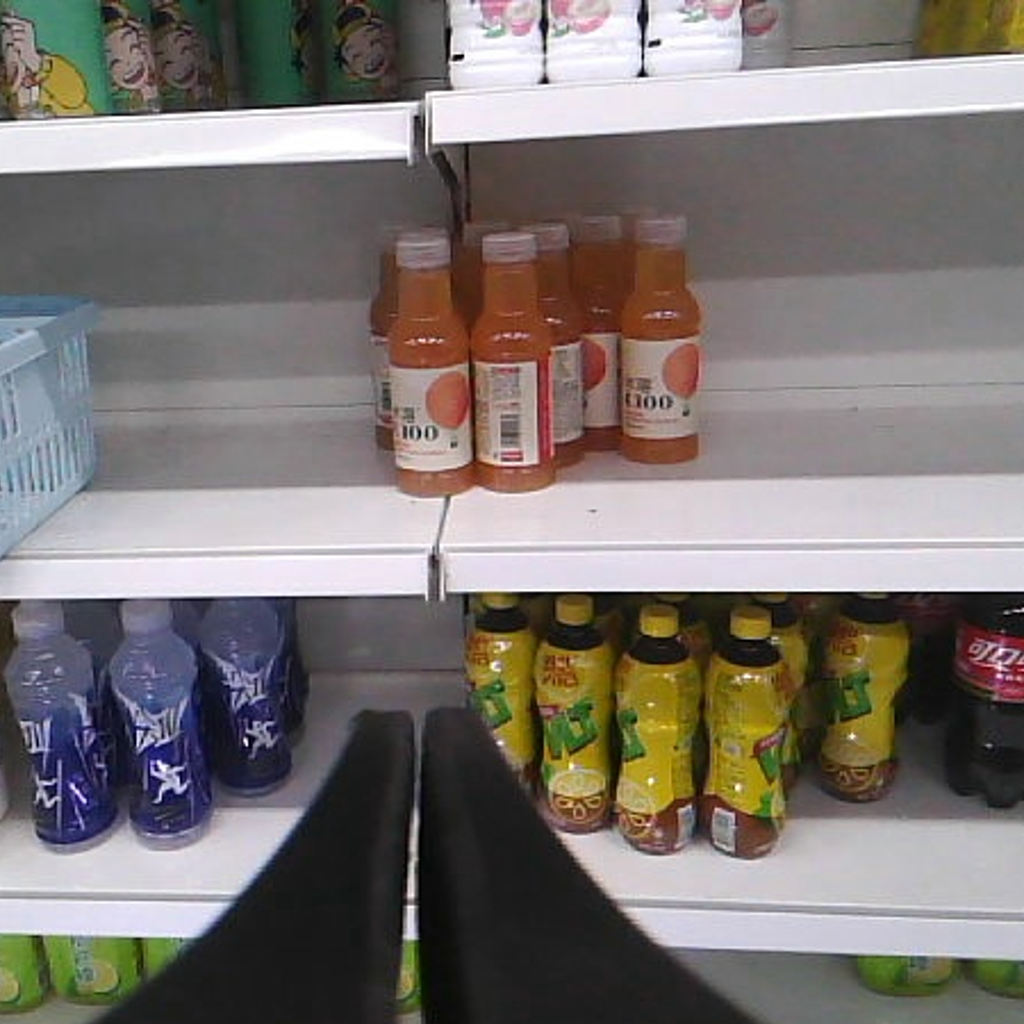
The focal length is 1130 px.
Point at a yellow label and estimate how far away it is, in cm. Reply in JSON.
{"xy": [747, 706], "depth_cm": 86.5}
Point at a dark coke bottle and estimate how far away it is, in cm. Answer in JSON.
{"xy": [1009, 631], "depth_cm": 90.0}
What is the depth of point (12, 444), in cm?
81.2
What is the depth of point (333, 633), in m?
1.220
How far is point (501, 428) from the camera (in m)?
0.871
